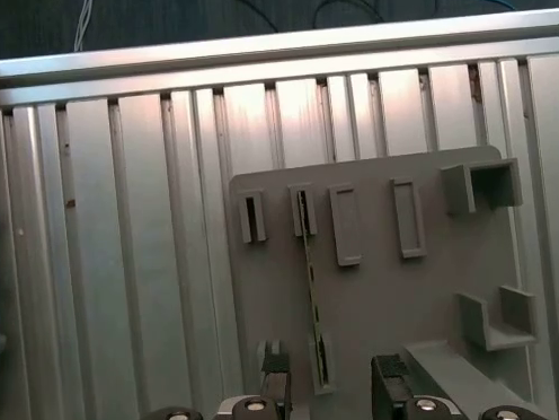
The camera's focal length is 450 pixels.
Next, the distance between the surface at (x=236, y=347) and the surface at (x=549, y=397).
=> about 24.5 cm
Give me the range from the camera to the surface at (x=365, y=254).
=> about 33.0 cm
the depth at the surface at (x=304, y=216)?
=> about 31.6 cm
